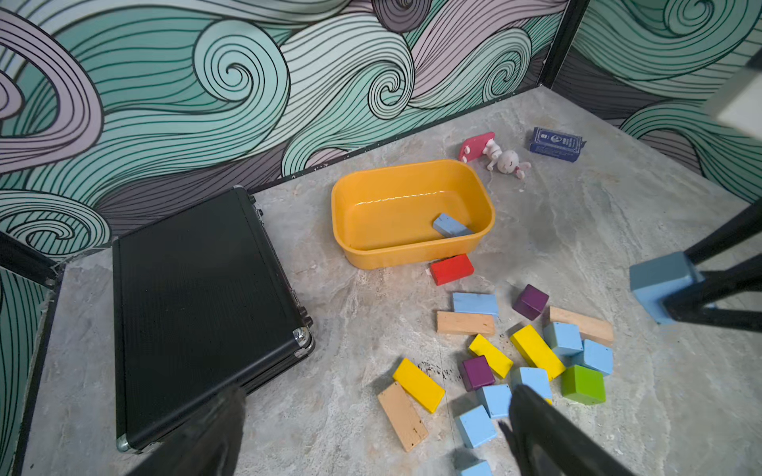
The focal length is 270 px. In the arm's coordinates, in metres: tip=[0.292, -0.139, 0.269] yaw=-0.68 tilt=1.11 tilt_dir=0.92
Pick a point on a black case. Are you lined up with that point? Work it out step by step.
Black case: pixel (197, 313)
Spot straight below the gripper: (389, 434)
Offset right in the picture: about -0.236 m
Offset up in the picture: about 0.115 m
Picture right, in the arm's axes = (cos(yaw), sin(yaw)) = (cos(-0.68), sin(-0.68)) = (0.778, -0.629)
Picture up, in the arm's axes = (-sin(yaw), cos(yaw)) = (0.629, 0.778)
Move = offset right * picture right + offset up * picture up = -0.236 * (0.778, -0.629) + 0.115 * (0.629, 0.778) = (-0.111, 0.238) m
Goal = tip + move = (0.292, -0.139) + (-0.111, 0.238) = (0.181, 0.099) m
Length of the move = sqrt((-0.111)^2 + 0.238^2) = 0.263 m
Lined up (within 0.02 m)? 0.263 >= 0.02, so no
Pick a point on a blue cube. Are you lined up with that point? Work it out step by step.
Blue cube: pixel (660, 285)
Spot straight below the gripper: (389, 434)
Offset right in the picture: about 0.178 m
Offset up in the picture: about 0.063 m
Picture right, in the arm's axes = (cos(yaw), sin(yaw)) = (cos(-0.68), sin(-0.68)) = (0.778, -0.629)
Picture up, in the arm's axes = (-sin(yaw), cos(yaw)) = (0.629, 0.778)
Move = offset right * picture right + offset up * picture up = 0.178 * (0.778, -0.629) + 0.063 * (0.629, 0.778) = (0.178, -0.063) m
Goal = tip + move = (0.292, -0.139) + (0.178, -0.063) = (0.470, -0.202) m
Length of the move = sqrt(0.178^2 + (-0.063)^2) = 0.189 m
Lined up (within 0.02 m)? 0.189 >= 0.02, so no
